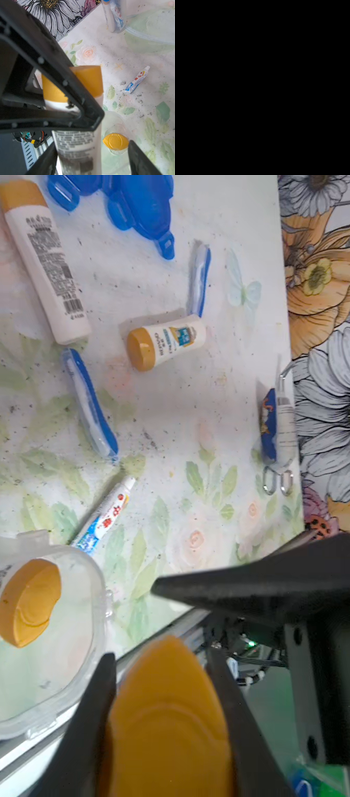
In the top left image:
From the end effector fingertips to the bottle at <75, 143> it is 1.3 inches.
